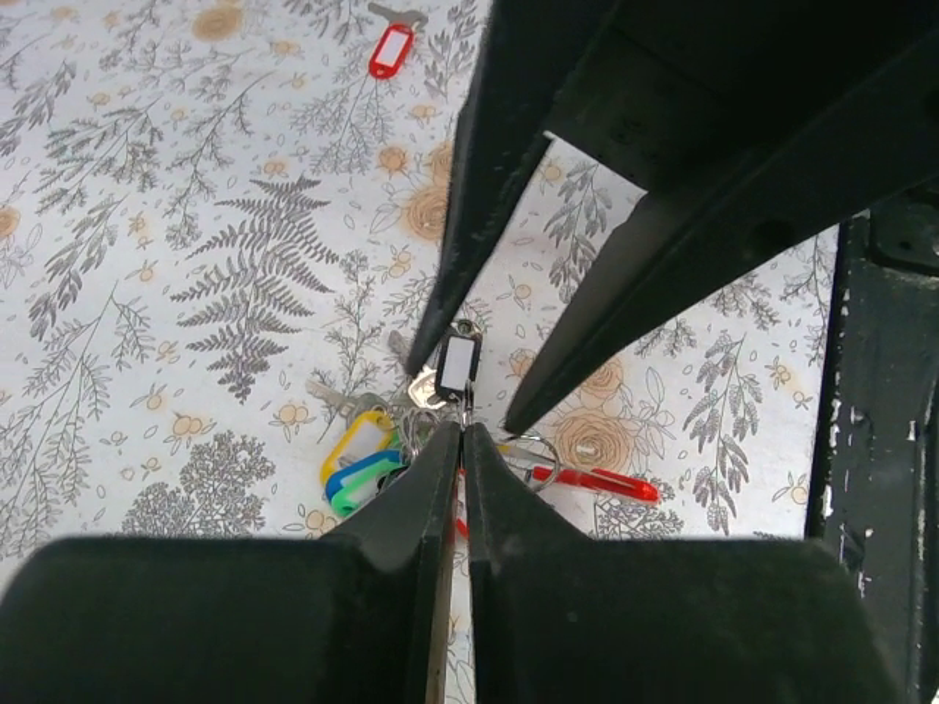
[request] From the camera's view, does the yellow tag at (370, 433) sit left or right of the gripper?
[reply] Left
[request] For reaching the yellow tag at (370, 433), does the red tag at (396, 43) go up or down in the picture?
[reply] Down
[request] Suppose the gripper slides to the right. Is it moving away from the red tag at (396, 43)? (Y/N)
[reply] Y
